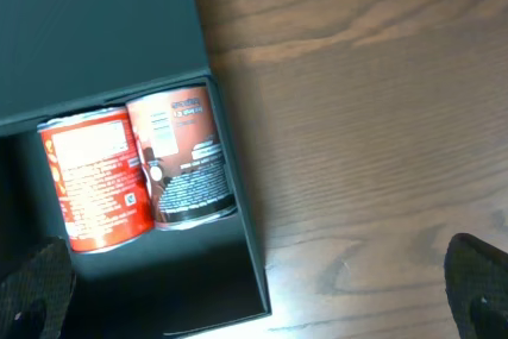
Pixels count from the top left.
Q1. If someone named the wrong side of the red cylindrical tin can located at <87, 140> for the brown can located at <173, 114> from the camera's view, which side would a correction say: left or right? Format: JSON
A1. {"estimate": "right"}

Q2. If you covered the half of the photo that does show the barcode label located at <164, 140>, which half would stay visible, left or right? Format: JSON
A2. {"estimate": "right"}

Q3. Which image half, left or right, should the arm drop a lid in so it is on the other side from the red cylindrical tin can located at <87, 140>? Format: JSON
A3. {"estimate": "right"}

